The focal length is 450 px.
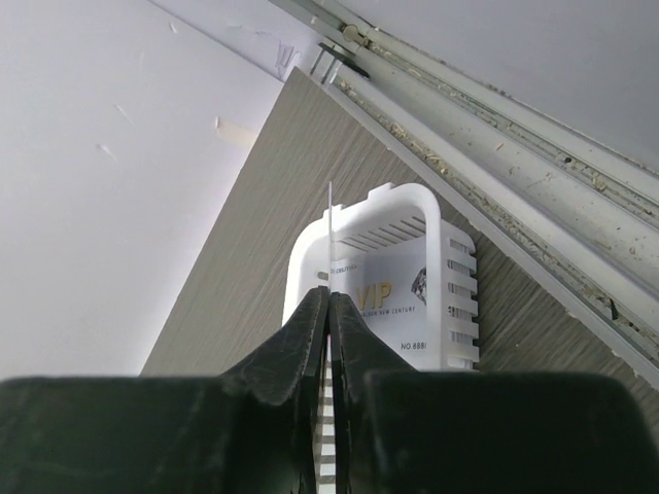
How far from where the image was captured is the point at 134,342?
1.832 feet

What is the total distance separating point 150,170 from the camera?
441 millimetres

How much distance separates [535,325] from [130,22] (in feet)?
1.23

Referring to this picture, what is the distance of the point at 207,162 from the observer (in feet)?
1.50

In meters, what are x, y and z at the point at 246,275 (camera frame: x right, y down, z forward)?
(-0.071, 0.024, 0.384)

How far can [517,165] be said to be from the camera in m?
0.25

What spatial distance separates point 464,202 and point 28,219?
40.9 centimetres

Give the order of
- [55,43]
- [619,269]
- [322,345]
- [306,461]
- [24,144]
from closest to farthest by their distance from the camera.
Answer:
[306,461] → [322,345] → [619,269] → [55,43] → [24,144]

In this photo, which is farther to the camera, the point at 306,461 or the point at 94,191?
the point at 94,191

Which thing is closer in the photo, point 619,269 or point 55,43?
point 619,269

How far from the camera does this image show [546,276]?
179 millimetres

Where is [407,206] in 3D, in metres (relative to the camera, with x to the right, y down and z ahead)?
(0.034, -0.018, 0.193)

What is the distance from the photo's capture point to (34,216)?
42.8 centimetres

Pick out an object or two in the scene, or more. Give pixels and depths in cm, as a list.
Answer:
- thin pale credit card (331, 237): 23.1 cm
- basket (402, 196): 19.3 cm

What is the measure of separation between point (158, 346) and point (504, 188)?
44.8 centimetres

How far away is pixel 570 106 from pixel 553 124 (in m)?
0.02

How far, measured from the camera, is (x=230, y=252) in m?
0.42

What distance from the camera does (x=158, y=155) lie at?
0.43 m
